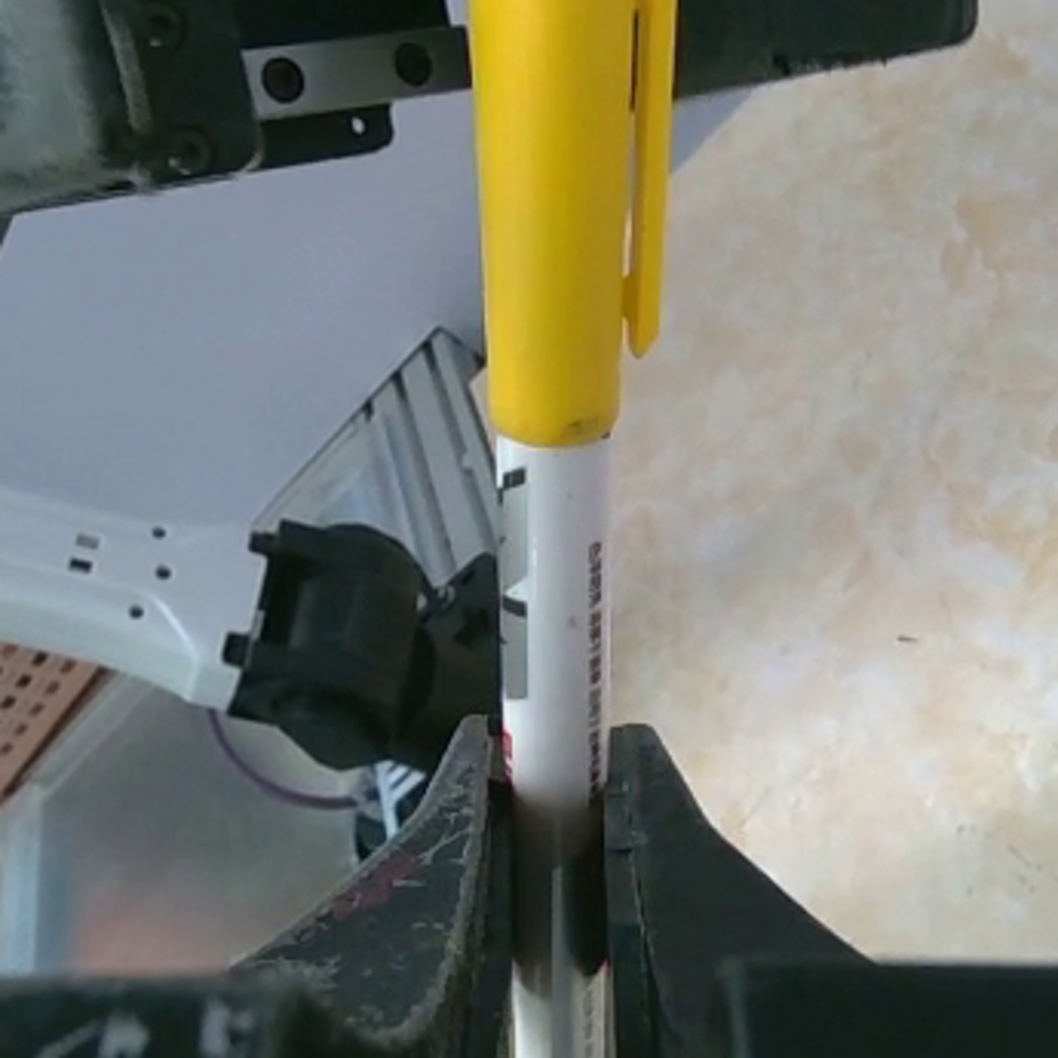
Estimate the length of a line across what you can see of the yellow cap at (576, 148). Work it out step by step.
Real span ≈ 1.4 cm
Opposite edges: (481, 153), (668, 145)
Apparent span = √((668 - 481)² + (153 - 145)²) = 187 px
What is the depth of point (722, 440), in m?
0.563
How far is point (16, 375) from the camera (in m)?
0.725
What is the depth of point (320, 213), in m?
0.712
